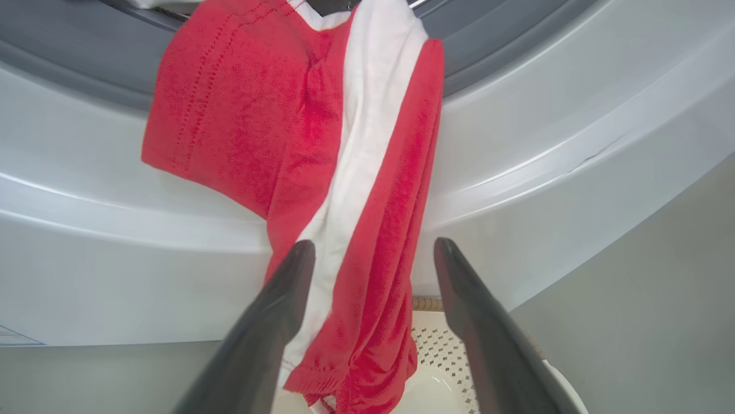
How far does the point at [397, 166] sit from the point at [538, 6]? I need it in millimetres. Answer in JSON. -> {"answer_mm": 90}
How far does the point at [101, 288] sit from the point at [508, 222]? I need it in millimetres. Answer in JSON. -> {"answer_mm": 308}
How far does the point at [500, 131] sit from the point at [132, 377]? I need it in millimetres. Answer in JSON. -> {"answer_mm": 443}
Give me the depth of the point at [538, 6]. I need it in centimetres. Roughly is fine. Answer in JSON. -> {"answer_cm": 13}
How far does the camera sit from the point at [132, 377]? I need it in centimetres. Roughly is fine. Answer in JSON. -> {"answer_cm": 33}
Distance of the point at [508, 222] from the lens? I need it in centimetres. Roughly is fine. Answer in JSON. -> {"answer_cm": 21}
